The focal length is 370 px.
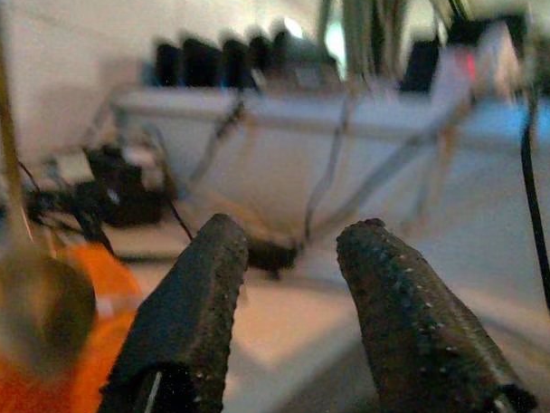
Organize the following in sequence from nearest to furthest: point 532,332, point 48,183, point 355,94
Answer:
point 532,332, point 355,94, point 48,183

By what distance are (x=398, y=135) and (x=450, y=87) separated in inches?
3.63

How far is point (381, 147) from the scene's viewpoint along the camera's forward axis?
0.418 m

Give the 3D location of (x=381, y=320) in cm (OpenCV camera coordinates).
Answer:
(2.1, 2.3, 7.3)

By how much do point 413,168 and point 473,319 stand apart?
1.173ft

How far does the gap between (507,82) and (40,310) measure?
1.383 ft

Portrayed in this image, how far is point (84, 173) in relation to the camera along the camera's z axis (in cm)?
58.6

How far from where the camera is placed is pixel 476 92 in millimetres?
359

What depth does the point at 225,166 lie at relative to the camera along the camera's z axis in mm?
581

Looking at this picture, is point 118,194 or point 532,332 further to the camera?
point 118,194

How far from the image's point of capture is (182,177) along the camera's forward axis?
0.647 meters

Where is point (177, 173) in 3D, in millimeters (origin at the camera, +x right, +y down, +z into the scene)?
(-179, -60, 656)

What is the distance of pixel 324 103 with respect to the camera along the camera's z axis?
45.4cm

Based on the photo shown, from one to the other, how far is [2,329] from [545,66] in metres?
0.467

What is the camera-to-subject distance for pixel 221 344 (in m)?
0.066

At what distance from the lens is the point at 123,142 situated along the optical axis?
684mm

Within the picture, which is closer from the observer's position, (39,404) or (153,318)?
(153,318)
